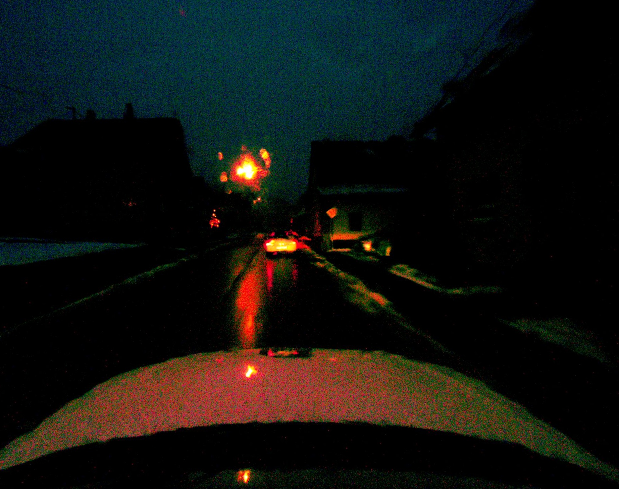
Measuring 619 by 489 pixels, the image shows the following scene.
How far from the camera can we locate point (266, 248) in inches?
636

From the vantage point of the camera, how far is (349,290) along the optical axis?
23.7 feet

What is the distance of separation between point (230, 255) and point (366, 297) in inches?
463

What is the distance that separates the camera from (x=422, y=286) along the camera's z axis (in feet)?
25.5

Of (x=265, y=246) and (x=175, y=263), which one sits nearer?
(x=175, y=263)

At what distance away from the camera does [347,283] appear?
8316 mm

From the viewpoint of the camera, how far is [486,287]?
7105 mm

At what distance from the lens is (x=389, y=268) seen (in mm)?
10647

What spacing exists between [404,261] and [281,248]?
6.90 meters

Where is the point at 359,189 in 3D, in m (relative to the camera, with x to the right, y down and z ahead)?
(2.85, -3.13, 18.96)

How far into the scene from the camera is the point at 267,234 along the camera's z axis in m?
16.1

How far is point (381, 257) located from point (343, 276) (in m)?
5.88

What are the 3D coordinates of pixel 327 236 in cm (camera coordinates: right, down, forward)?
(102, -45, 1919)

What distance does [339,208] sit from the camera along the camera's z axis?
1919cm

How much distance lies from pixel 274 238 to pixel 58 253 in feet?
29.3

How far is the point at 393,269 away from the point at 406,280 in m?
1.67

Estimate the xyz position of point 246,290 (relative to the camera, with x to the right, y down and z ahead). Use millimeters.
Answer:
(-1468, 1066, 7556)

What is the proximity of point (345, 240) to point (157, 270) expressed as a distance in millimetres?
11192

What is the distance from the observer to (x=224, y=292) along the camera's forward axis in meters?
7.56
